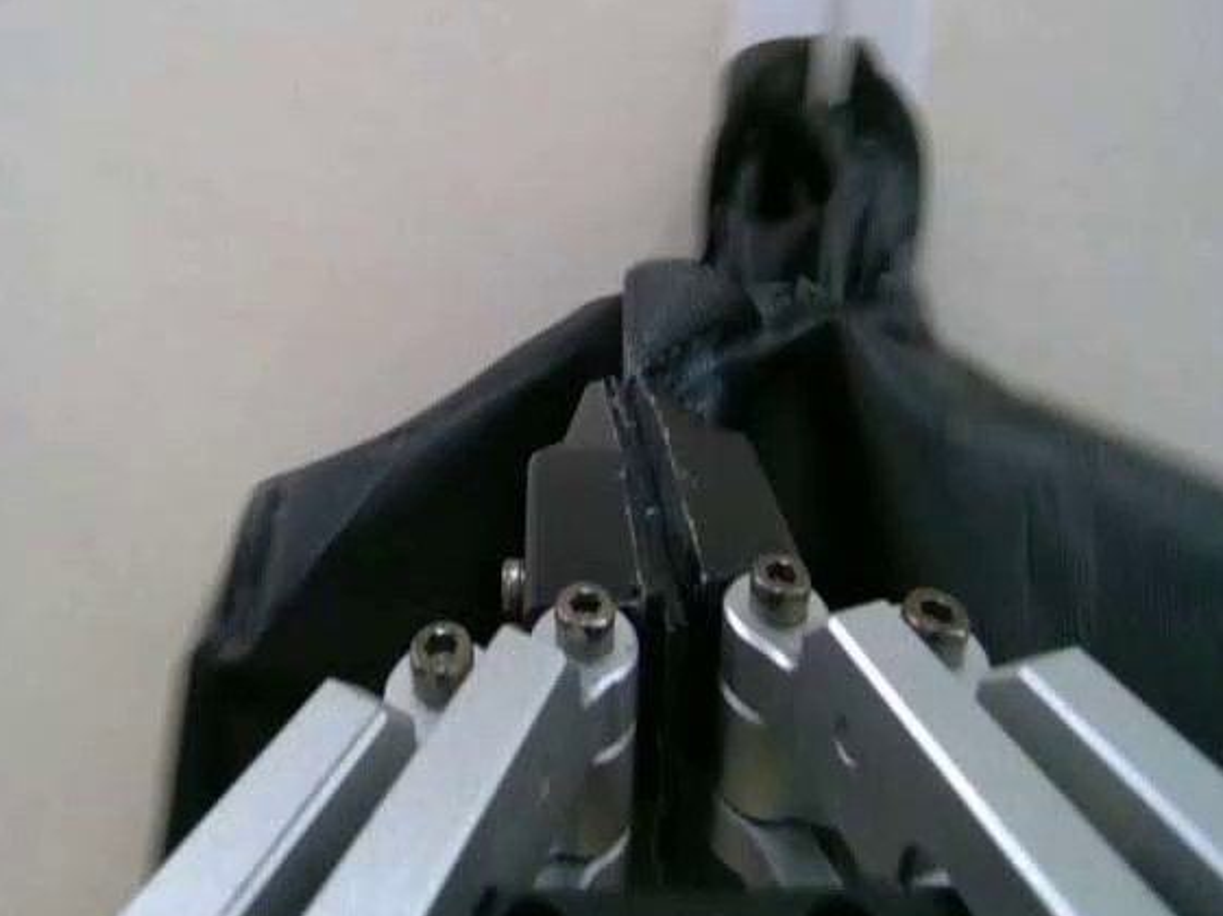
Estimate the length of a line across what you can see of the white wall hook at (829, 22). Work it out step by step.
True size ≈ 5.2 cm
Endpoints: (735, 22), (927, 22)
Size in pixels = 927 - 735 = 192 px
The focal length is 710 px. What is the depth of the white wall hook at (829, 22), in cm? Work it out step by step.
Depth = focal length · true size / size in pixels = 710 · 5.2 / 192 = 19.2 cm
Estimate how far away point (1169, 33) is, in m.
0.179
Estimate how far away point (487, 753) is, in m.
0.067
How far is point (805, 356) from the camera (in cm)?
15.2
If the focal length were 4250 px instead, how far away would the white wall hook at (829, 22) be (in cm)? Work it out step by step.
Depth = focal length · true size / size in pixels = 4250 · 5.2 / 192 = 115.1 cm
